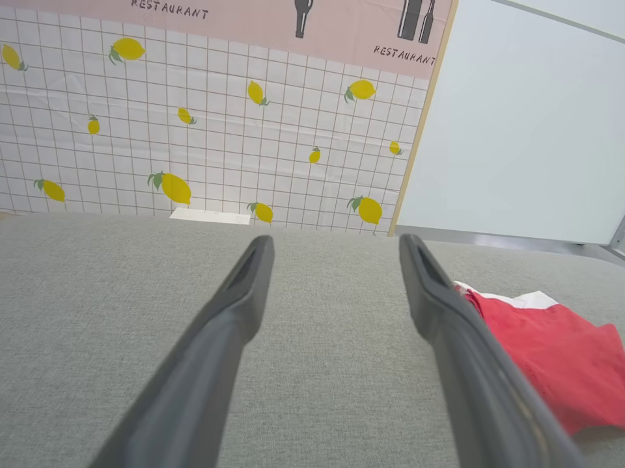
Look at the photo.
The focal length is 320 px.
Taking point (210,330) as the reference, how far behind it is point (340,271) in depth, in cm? Roughly 31.4 centimeters farther from the camera.
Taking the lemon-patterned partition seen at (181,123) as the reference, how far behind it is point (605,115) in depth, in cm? Roughly 22.8 centimeters farther from the camera.
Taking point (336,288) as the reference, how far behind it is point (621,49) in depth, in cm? Roughly 61.1 centimeters farther from the camera.
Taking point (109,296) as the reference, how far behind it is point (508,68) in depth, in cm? Roughly 66.7 centimeters farther from the camera.
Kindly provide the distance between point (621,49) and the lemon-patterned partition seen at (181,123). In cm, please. About 144.2 centimeters apart.
